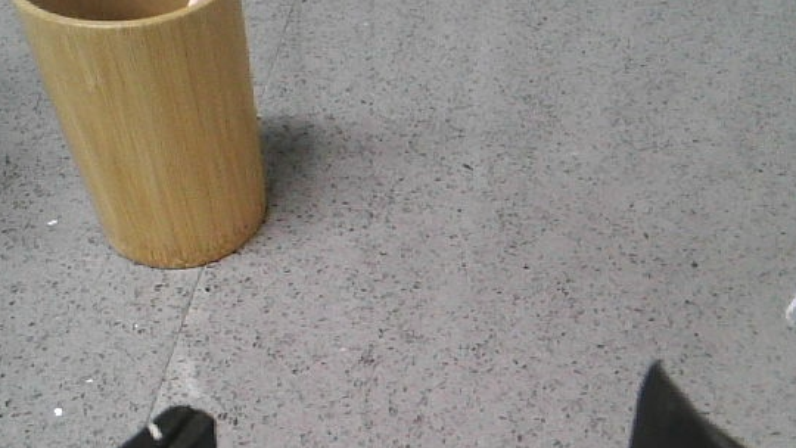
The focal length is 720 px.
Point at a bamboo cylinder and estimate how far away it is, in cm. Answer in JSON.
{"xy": [146, 72], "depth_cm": 26.5}
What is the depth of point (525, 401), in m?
0.308
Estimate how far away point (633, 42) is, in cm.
48.7
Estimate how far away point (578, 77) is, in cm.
45.9
